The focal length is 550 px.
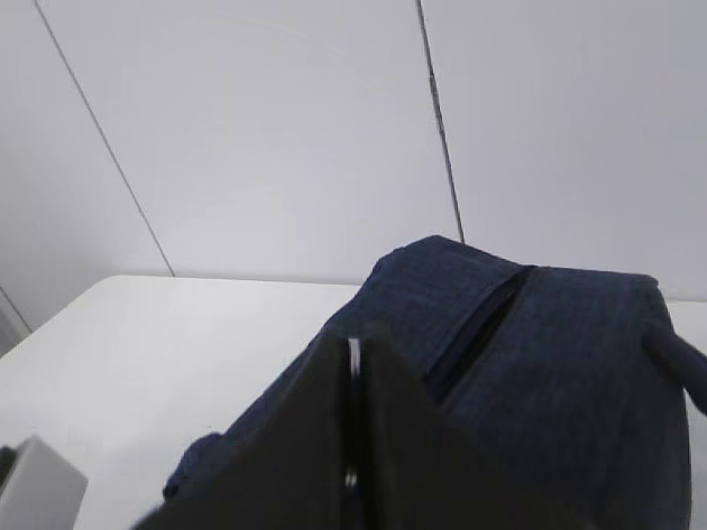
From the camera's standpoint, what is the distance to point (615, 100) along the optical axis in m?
0.387

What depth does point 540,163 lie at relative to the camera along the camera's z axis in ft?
1.433

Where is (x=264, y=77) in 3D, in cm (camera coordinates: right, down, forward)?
(-8.2, -17.2, 50.0)

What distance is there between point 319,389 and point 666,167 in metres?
0.399

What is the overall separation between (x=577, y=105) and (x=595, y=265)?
0.143 metres

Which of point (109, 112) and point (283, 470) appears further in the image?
point (109, 112)

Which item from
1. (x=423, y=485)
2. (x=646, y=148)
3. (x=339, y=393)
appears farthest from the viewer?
(x=646, y=148)

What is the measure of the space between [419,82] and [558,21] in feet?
0.366

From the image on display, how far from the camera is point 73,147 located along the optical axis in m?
0.660

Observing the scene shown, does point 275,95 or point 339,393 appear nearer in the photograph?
point 339,393

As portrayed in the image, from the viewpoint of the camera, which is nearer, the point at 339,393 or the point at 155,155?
the point at 339,393

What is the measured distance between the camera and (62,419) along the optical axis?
1.739 ft

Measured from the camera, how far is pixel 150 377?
55.0 cm

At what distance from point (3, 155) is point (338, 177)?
0.479 meters

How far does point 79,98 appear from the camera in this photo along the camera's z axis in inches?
24.08

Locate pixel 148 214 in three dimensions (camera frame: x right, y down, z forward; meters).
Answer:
(-0.251, -0.062, 0.678)

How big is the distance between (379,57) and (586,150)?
0.581 ft

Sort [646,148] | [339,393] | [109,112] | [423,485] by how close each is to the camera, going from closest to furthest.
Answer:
[423,485]
[339,393]
[646,148]
[109,112]

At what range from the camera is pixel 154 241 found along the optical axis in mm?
706

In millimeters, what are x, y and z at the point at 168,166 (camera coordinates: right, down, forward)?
(-207, -111, 617)

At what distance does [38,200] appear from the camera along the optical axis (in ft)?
2.451

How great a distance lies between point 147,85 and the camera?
563 mm

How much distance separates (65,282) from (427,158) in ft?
2.084
